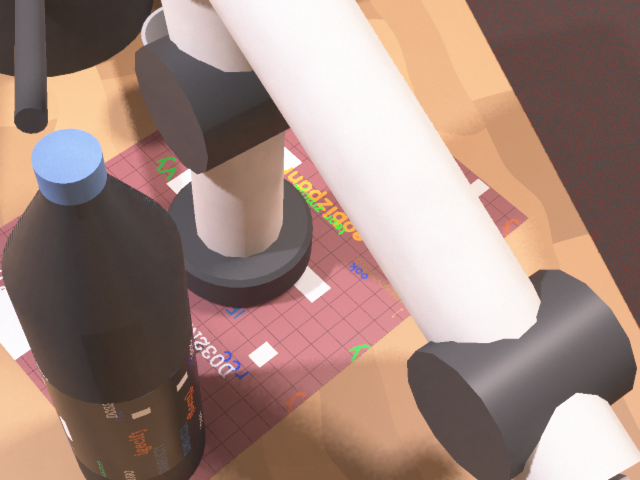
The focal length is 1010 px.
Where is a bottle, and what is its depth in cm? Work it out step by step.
Position in the image: (107, 315)
Edge pixels: (18, 318), (188, 296)
Size in pixels = sqrt((188 - 18)^2 + (318 - 296)^2) = 171 px
Real size ≈ 8.5 cm
Distance from the camera = focal length * real size / size in pixels = 1010 * 8.5 / 171 = 50.2 cm
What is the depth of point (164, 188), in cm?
81.1
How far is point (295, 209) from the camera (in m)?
0.76
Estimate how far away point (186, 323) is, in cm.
53.8
